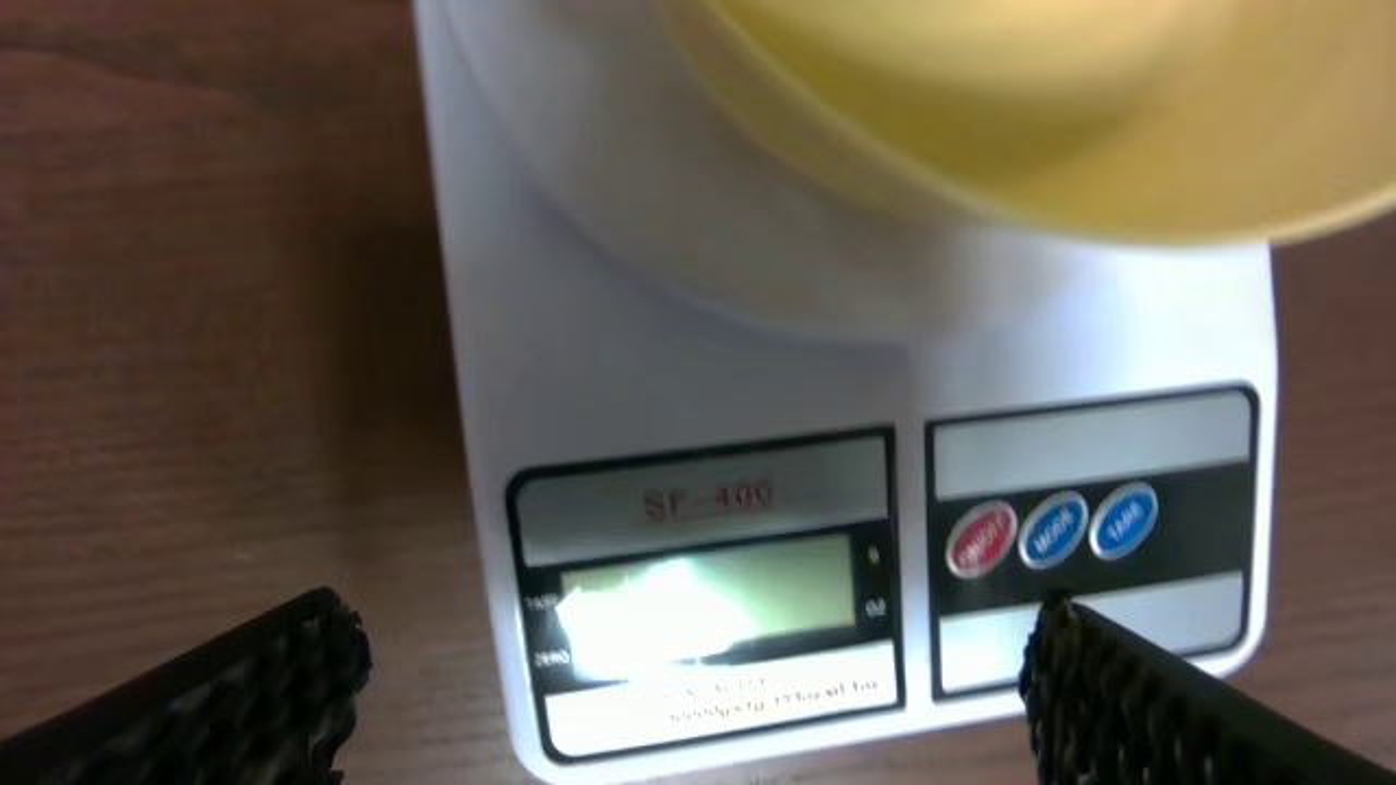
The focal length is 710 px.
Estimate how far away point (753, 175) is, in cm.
10.8
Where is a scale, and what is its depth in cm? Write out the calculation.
Pixel: (797, 480)
Endpoints: (460, 397), (1271, 303)
Size in pixels = sqrt((1271 - 460)^2 + (397 - 303)^2) = 816 px
Actual size: about 15.0 cm
Distance = focal length * actual size / size in pixels = 710 * 15.0 / 816 = 13.1 cm
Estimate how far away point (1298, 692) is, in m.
0.16
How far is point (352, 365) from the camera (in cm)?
13.4
